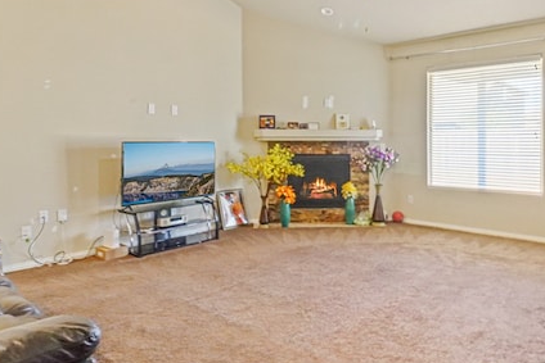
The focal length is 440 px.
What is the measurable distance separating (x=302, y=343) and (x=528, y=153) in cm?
402

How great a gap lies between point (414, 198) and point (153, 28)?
418 centimetres

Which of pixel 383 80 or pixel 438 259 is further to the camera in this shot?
pixel 383 80

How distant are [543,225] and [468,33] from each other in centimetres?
260

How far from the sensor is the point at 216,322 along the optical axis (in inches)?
120

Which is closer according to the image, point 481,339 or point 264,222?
point 481,339

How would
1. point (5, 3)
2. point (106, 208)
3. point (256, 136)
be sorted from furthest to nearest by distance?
point (256, 136) > point (106, 208) > point (5, 3)

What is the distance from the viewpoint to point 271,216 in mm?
6340

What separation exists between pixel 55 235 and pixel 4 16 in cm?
212

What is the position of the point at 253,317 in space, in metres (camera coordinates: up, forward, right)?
(-0.94, 3.12, -0.12)

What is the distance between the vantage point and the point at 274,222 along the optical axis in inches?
249

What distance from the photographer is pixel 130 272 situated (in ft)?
14.1

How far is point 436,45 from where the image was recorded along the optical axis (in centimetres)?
581

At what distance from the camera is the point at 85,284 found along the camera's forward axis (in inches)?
156

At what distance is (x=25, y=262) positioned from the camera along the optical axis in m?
4.43

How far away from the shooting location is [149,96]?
517cm

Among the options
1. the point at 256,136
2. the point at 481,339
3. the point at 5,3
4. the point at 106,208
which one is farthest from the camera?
the point at 256,136

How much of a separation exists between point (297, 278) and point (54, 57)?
319cm

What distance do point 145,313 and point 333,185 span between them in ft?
12.1

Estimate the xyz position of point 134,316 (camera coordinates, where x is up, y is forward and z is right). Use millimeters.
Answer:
(-939, 3211, -954)

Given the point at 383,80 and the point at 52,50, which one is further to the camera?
the point at 383,80

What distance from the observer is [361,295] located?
11.4ft

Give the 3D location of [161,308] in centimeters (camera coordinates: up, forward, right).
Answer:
(-93, 335, -80)
